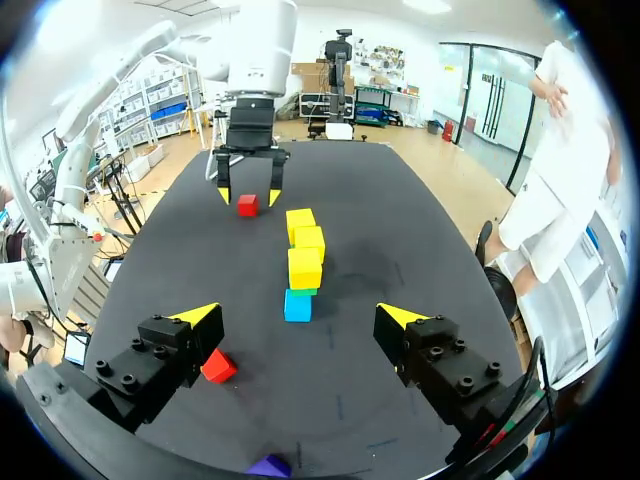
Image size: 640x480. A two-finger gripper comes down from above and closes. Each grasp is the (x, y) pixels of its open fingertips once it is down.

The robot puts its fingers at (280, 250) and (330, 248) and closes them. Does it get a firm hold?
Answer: Yes

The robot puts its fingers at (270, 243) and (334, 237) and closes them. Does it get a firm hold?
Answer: Yes

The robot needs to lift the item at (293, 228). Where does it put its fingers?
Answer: [[285, 256], [330, 253]]

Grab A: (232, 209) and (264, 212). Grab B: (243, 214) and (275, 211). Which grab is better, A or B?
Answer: A

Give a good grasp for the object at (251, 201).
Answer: [[237, 214], [260, 203]]

